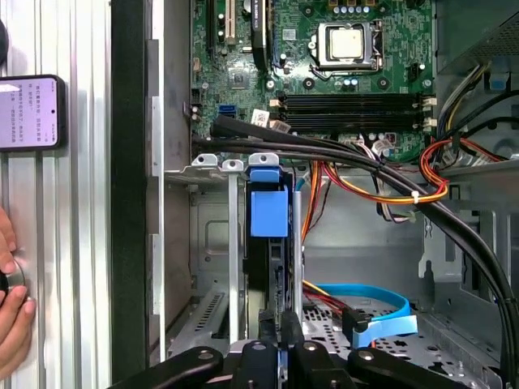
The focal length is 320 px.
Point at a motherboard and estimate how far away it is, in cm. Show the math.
Location: (339, 70)
Edges: (191, 81), (433, 81)
Size in pixels = 433 − 191 = 242 px
Actual size ≈ 24.3 cm
Depth = focal length × actual size / size in pixels = 320 × 24.3 / 242 = 32.1 cm
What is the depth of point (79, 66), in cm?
34.9
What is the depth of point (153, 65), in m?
0.176
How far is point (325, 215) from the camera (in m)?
0.337
